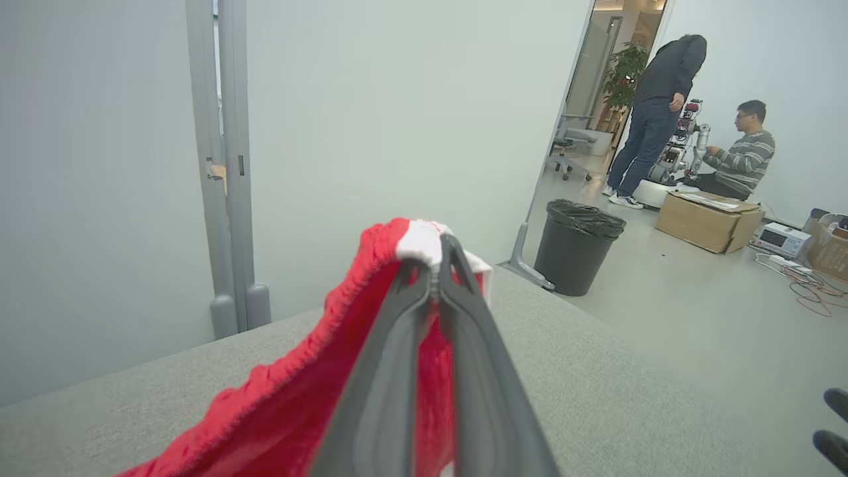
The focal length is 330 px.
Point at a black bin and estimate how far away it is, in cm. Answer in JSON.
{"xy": [576, 246], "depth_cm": 118.1}
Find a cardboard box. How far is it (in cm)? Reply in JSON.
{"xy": [705, 221], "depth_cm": 233.5}
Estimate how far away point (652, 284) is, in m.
1.65
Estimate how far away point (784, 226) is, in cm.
246.5
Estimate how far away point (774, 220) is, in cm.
272.2
